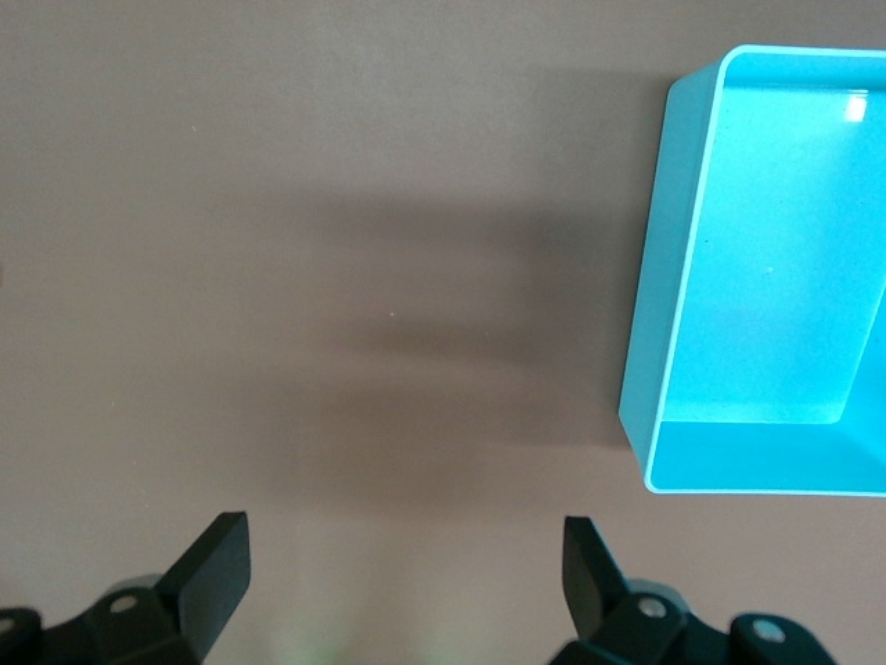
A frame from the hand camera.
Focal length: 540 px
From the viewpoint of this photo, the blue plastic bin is 492 millimeters away.
